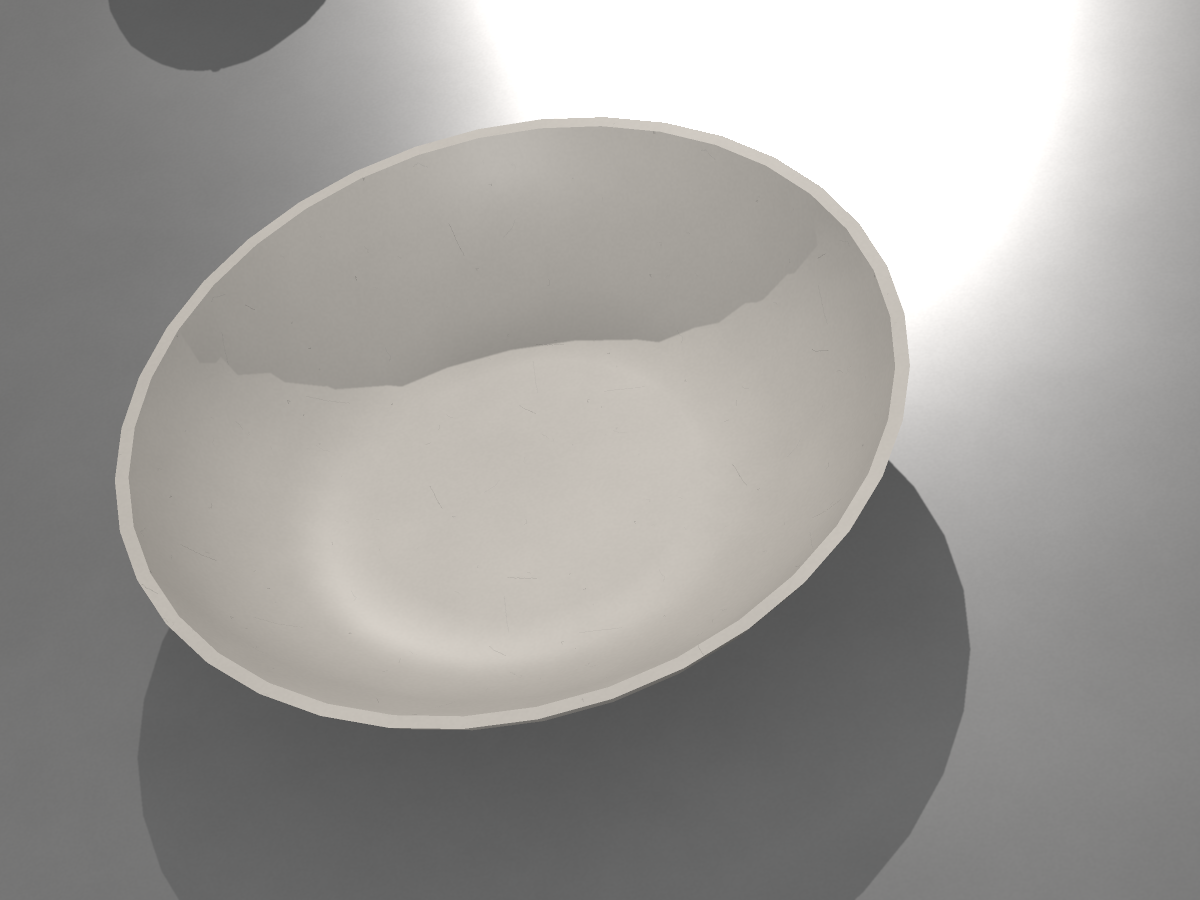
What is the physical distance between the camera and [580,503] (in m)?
0.652

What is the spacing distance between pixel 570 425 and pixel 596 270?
4.2 cm

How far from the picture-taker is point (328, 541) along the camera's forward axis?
65.9cm

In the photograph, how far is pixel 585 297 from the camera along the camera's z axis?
2.258 feet

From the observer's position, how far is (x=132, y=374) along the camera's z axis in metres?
0.711

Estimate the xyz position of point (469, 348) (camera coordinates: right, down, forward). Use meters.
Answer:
(-0.029, -0.023, 0.689)

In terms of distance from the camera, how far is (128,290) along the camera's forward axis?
73.0cm

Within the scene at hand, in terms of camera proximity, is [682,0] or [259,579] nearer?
[259,579]

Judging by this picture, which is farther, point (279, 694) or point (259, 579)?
point (259, 579)

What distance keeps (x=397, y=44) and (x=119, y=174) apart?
0.252ft

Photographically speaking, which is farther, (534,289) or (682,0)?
(682,0)

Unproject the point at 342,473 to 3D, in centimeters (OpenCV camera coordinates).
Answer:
(-5.6, 0.5, 67.1)

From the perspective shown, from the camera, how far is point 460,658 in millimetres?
629

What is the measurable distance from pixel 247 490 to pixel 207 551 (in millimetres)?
22

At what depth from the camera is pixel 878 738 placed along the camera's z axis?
60.1 centimetres

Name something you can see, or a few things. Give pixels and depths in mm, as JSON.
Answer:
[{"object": "bowl", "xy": [512, 423], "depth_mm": 671}]

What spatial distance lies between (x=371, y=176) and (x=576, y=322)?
57mm

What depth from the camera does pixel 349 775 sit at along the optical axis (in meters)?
0.621
